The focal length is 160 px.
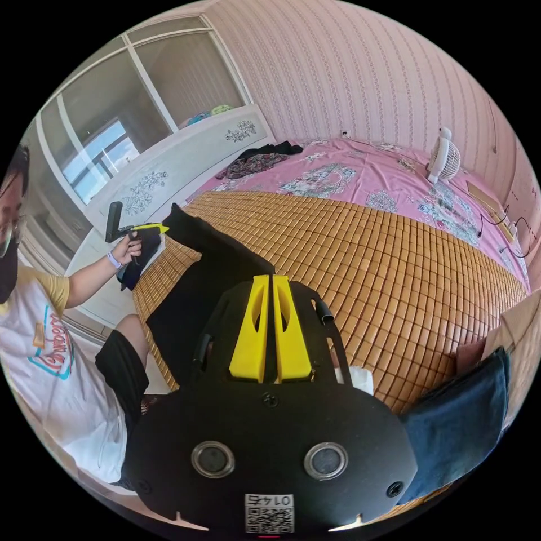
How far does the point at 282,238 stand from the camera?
1.471ft

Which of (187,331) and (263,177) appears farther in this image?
(263,177)

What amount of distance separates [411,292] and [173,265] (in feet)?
2.453

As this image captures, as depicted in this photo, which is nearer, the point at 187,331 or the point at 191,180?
the point at 187,331

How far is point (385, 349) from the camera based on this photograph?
21.6 centimetres

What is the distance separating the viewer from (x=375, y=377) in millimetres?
196

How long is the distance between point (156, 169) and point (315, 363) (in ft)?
4.203

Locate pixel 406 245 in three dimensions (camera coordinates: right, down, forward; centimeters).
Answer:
(34.2, -7.2, 30.5)

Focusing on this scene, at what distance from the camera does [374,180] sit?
49.2 centimetres

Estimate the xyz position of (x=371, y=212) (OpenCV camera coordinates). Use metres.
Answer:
(0.308, -0.189, 0.402)

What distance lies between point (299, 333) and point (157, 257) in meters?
0.814

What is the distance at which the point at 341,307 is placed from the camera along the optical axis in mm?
290

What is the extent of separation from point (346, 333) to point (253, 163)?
3.476 ft

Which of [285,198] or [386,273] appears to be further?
[285,198]

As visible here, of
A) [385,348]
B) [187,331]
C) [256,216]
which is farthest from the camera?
[256,216]

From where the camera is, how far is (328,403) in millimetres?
41

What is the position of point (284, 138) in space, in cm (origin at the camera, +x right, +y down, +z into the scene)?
(14.6, -137.1, 124.0)

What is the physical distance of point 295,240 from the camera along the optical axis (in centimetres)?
43.0

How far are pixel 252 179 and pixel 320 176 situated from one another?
0.392 metres

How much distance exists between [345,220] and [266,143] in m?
1.433

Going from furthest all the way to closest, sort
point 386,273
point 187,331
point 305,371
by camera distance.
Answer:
1. point 187,331
2. point 386,273
3. point 305,371

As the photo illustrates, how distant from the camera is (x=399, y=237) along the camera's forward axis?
0.323 metres

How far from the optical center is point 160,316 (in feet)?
1.384
